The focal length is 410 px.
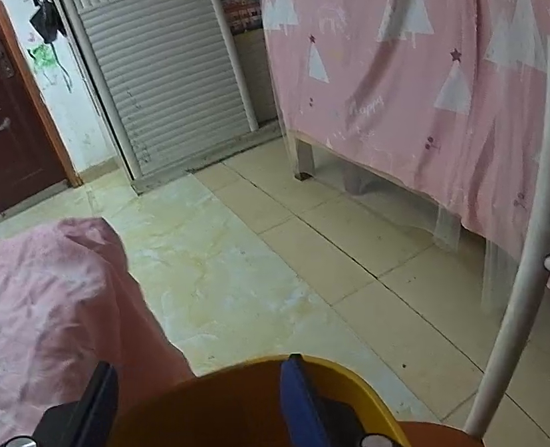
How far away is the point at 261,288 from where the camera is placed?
1.350m

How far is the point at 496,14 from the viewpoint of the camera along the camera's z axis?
0.813 meters

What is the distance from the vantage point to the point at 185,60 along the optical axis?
77.96 inches

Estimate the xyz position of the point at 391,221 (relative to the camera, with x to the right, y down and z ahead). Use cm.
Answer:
(44.0, -1.6, 149.8)

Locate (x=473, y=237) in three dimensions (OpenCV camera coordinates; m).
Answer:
(0.650, 0.027, 1.214)

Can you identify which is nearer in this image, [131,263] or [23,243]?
[23,243]

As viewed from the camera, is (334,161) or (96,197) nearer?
(334,161)

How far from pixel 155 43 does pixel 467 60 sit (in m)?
1.509

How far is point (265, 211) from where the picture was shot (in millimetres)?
1741

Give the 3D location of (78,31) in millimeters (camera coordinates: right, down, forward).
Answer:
(-880, -952, 1637)

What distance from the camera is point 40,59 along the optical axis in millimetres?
2062

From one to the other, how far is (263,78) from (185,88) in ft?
1.596

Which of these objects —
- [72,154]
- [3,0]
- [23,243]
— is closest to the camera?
[23,243]

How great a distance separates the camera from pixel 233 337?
1183mm

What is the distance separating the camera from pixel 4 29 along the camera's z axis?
1.864m

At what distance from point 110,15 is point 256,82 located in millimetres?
900

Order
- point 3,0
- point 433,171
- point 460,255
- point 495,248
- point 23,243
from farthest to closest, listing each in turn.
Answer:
1. point 3,0
2. point 460,255
3. point 433,171
4. point 495,248
5. point 23,243

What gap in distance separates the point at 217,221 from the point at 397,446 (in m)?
1.697

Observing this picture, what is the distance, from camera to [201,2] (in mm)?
1892

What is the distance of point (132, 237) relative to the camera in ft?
5.838

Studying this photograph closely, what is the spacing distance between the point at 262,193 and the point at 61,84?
148.0cm

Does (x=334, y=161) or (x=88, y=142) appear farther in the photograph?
(x=88, y=142)

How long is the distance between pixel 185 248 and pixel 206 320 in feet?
1.455
